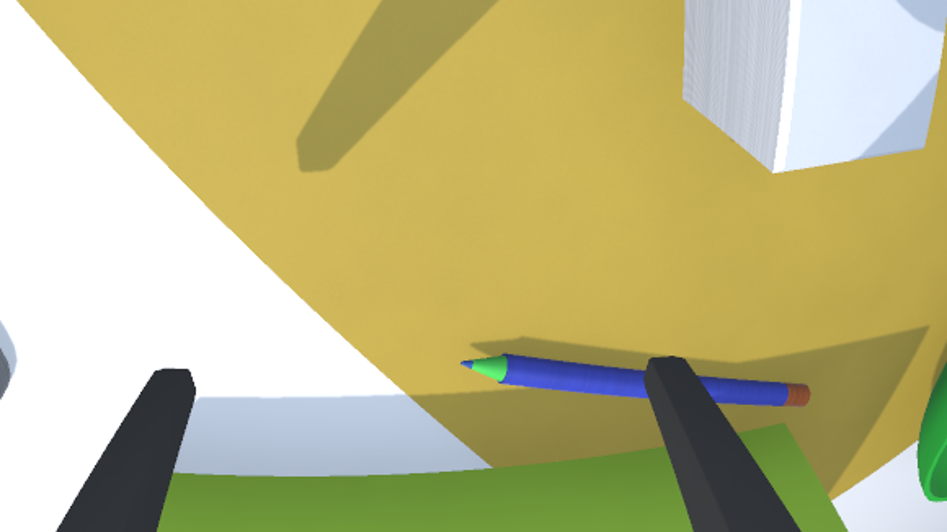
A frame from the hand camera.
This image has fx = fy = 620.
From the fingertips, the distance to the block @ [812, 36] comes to 9.1 cm.
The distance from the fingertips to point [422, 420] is 7.3 cm.
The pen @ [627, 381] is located 8.2 cm from the end effector's fingertips.
